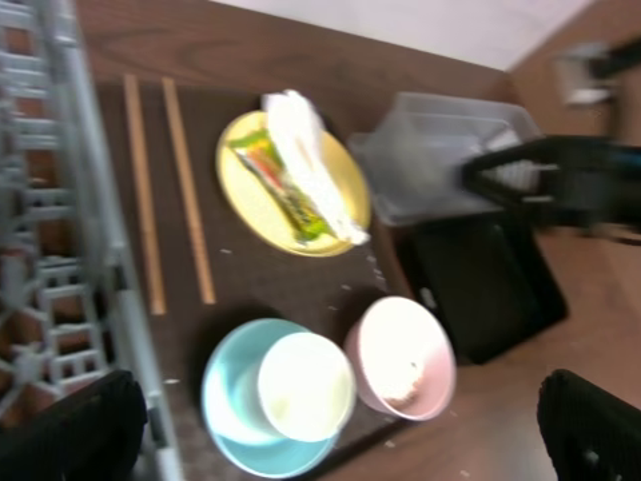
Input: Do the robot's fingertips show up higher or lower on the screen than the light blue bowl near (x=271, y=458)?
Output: higher
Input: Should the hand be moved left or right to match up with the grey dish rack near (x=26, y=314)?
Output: left
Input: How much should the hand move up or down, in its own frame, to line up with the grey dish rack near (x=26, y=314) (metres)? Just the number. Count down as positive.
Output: 0.106
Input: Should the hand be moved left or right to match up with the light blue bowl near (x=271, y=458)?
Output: left
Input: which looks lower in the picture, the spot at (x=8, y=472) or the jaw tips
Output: the spot at (x=8, y=472)
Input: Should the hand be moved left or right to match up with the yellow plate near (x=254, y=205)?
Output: left
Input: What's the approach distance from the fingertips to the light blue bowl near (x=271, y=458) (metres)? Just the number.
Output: 0.161
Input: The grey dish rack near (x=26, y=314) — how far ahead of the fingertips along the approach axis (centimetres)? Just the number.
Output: 17.5
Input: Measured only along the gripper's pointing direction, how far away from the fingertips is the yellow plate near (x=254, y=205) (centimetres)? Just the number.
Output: 35.4
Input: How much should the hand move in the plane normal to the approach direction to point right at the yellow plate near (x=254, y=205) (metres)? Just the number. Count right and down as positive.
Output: (-0.085, 0.094)
